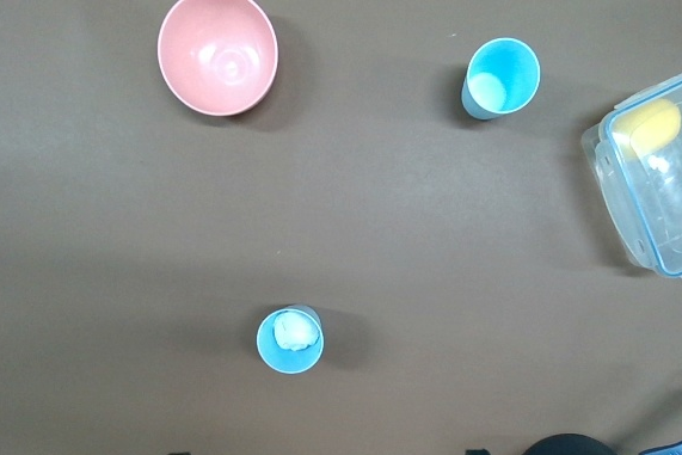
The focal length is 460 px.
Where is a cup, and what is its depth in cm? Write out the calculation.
Pixel: (503, 77)
Opposite edges: (500, 38), (500, 116)
Apparent span = 116 - 38 = 78 px
Real span ≈ 8.8 cm
Depth = focal length * real span / apparent span = 460 * 8.8 / 78 = 51.9 cm
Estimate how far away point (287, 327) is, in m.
0.589
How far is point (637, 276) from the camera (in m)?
0.590
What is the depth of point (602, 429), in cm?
62.3
